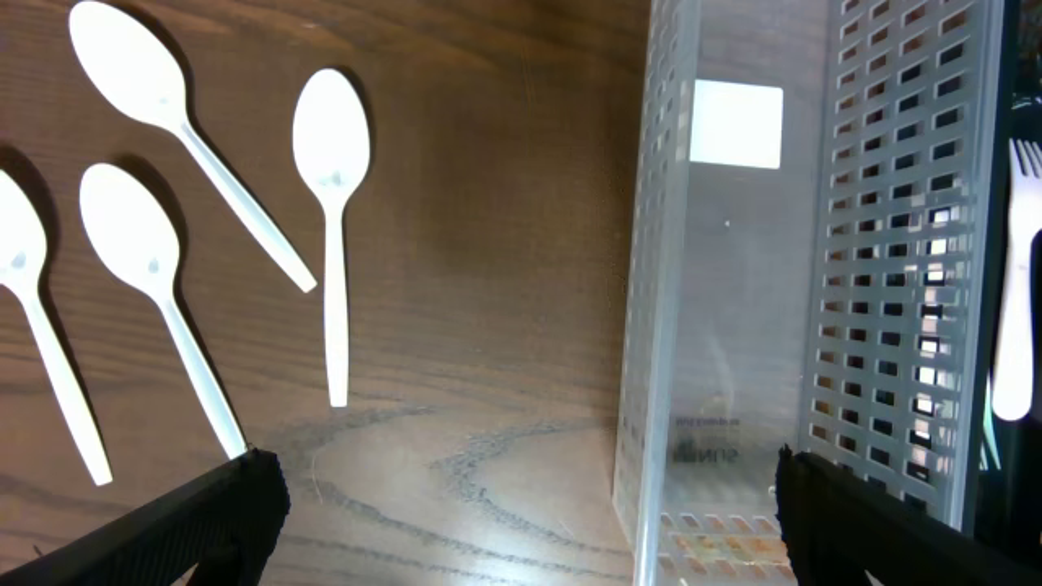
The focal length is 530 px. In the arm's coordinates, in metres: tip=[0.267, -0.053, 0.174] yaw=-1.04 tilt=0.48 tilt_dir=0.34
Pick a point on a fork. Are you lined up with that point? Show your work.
Fork: pixel (1015, 349)
Where the gripper would land: (486, 361)
Offset right in the picture ≈ 0.295 m
Offset up in the picture ≈ 0.008 m
Picture right, in the arm's axes = (cos(yaw), sin(yaw)) = (cos(-1.04), sin(-1.04)) = (0.506, -0.862)
Picture up, in the arm's axes = (-sin(yaw), cos(yaw)) = (0.862, 0.506)
Move = offset right × picture right + offset up × picture up = 0.295 × (0.506, -0.862) + 0.008 × (0.862, 0.506) = (0.156, -0.250) m
Goal = tip + move = (0.267, -0.053) + (0.156, -0.250) = (0.423, -0.303) m
Length of the move = √(0.156² + (-0.250)²) = 0.295 m
Lined up (within 0.02 m)? 0.295 ≥ 0.02, so no
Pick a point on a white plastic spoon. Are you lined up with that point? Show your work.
White plastic spoon: pixel (331, 129)
Where the gripper would land: (486, 361)
Offset right in the picture ≈ -0.081 m
Offset up in the picture ≈ 0.118 m
Picture right, in the arm's axes = (cos(yaw), sin(yaw)) = (cos(-1.04), sin(-1.04)) = (0.506, -0.862)
Picture up, in the arm's axes = (-sin(yaw), cos(yaw)) = (0.862, 0.506)
Move = offset right × picture right + offset up × picture up = -0.081 × (0.506, -0.862) + 0.118 × (0.862, 0.506) = (0.061, 0.130) m
Goal = tip + move = (0.267, -0.053) + (0.061, 0.130) = (0.328, 0.077) m
Length of the move = √(0.061² + 0.130²) = 0.144 m
Lined up (within 0.02 m)? 0.144 ≥ 0.02, so no
